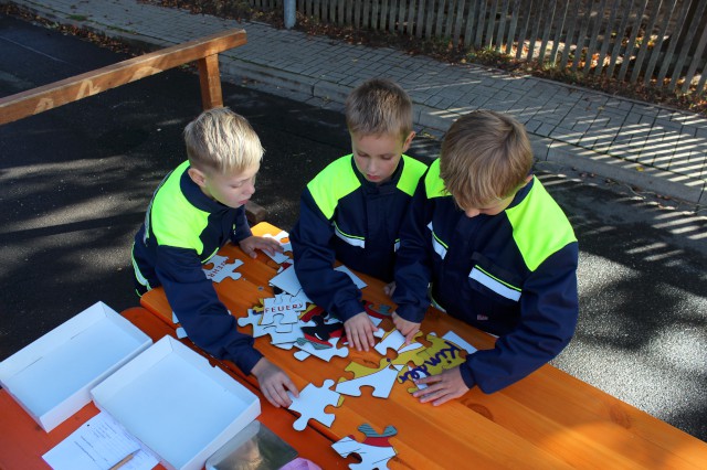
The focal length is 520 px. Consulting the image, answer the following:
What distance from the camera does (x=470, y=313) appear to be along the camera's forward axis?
251cm

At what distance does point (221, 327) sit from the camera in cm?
215

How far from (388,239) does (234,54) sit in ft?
20.6

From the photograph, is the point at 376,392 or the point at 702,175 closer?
the point at 376,392

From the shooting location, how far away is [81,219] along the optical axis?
4926 mm

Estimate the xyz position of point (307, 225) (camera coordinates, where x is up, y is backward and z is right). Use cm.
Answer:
(5, -254, -22)

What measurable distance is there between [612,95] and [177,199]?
21.5 ft

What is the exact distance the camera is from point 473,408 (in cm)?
202

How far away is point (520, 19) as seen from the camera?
8461 mm

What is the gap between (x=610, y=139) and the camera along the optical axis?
19.8 feet

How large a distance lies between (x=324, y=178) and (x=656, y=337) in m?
2.95

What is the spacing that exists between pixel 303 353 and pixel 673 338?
10.2 feet

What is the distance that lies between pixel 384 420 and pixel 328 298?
63 cm

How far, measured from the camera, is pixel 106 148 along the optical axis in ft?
19.8

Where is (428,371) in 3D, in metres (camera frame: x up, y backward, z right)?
(-0.55, -2.13, 0.30)

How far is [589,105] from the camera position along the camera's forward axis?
676 centimetres

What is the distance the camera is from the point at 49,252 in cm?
452

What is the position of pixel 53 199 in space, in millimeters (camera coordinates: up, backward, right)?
(355, -5191, -2967)

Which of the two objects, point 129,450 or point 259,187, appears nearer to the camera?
point 129,450

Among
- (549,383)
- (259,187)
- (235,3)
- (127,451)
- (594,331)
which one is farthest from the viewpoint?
(235,3)

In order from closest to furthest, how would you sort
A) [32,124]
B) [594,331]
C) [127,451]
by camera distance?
[127,451], [594,331], [32,124]

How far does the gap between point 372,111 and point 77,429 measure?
1.69 m

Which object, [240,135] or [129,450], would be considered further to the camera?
[240,135]
